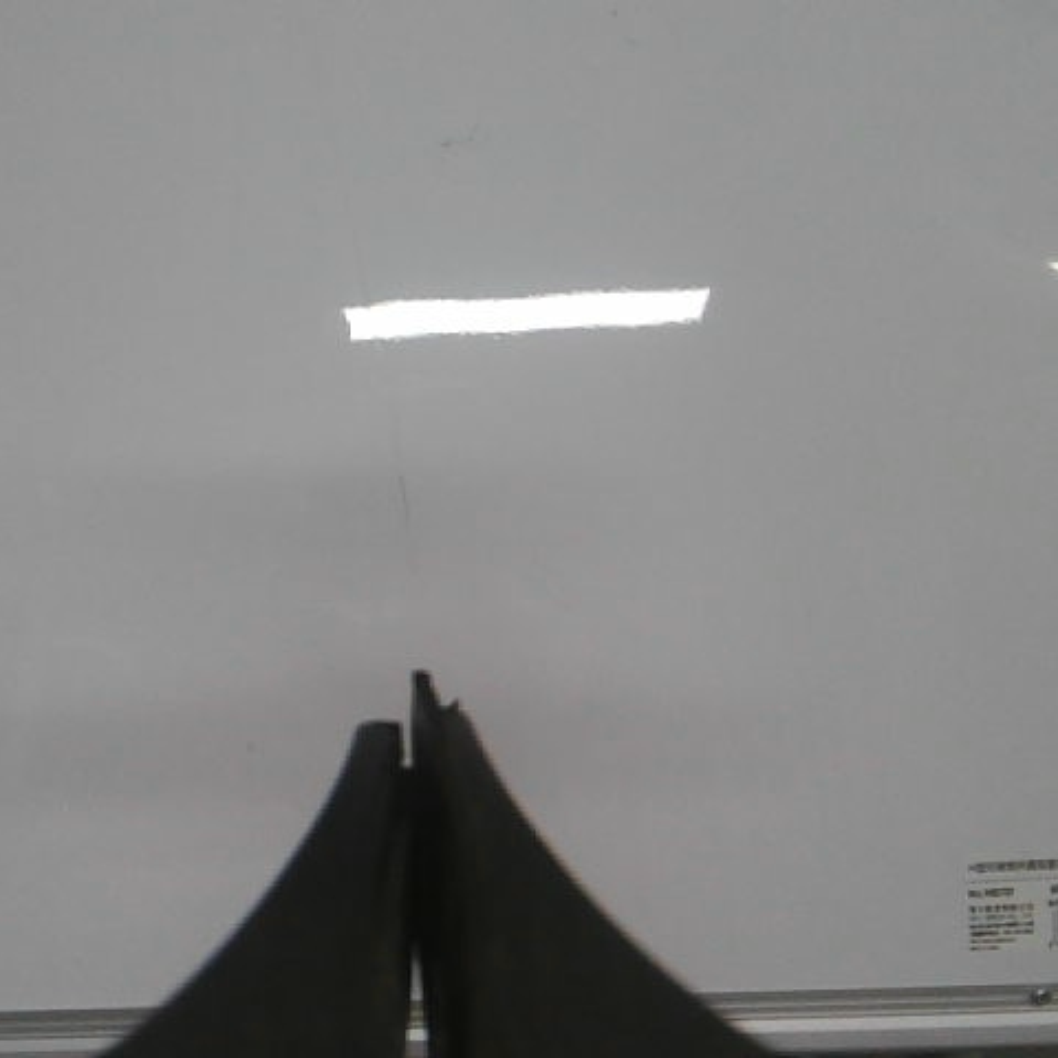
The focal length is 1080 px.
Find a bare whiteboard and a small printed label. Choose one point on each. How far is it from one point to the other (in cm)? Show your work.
Bare whiteboard: pixel (34, 554), depth ≈ 30.5 cm
Small printed label: pixel (1043, 900), depth ≈ 29.3 cm
Offset in the image plane ≈ 29.0 cm
Depth offset = 30.5 - 29.3 = 1.2 cm
Total distance = √(offset in the image plane² + depth offset²) = √(29.0² + 1.2²) = 29.0 cm
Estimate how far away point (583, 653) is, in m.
0.297
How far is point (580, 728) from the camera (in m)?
0.297
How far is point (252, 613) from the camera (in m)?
0.302
